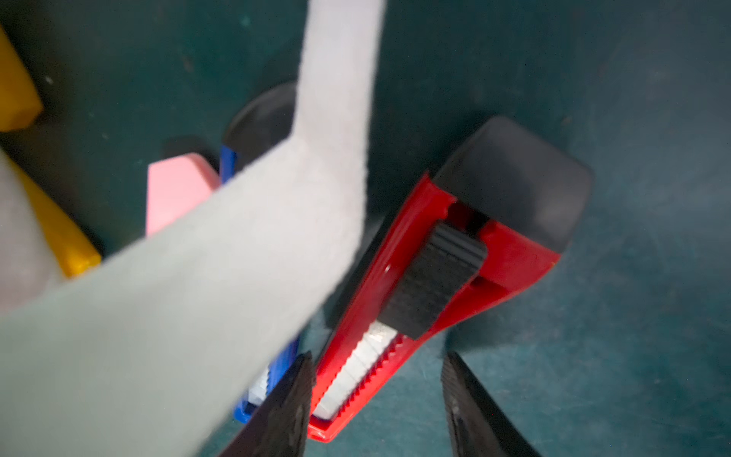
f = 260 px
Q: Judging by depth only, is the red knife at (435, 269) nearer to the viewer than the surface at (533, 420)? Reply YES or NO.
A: YES.
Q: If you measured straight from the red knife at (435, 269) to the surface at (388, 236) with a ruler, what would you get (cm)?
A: 1.5 cm.
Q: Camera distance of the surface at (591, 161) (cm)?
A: 6.4 cm.
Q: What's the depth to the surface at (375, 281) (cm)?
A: 7.3 cm.
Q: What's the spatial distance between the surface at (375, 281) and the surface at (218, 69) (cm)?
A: 6.9 cm.
